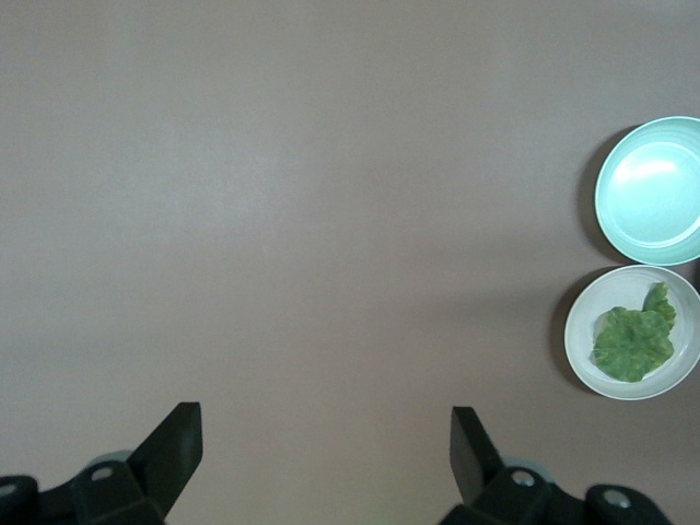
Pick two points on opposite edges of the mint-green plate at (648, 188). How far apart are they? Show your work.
Physical size ≈ 18.8 cm
Opposite edges: (647, 123), (647, 264)
Apparent size = 264 - 123 = 141 px
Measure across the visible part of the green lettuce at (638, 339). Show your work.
Physical size ≈ 10.8 cm
Opposite edges: (620, 306), (655, 369)
Apparent size = √((655 - 620)² + (369 - 306)²) = 72 px
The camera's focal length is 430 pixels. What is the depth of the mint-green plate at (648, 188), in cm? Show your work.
Distance from the camera = focal length × physical size / apparent size = 430 × 18.8 / 141 = 57.3 cm
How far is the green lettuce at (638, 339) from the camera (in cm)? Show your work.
Distance from the camera = focal length × physical size / apparent size = 430 × 10.8 / 72 = 64.5 cm
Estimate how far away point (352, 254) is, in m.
0.609
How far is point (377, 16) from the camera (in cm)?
56.4
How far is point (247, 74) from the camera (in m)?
0.578
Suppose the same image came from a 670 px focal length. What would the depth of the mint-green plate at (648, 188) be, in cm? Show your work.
Distance from the camera = focal length × physical size / apparent size = 670 × 18.8 / 141 = 89.3 cm
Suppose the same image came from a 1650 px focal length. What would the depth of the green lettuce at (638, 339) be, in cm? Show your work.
Distance from the camera = focal length × physical size / apparent size = 1650 × 10.8 / 72 = 247.5 cm
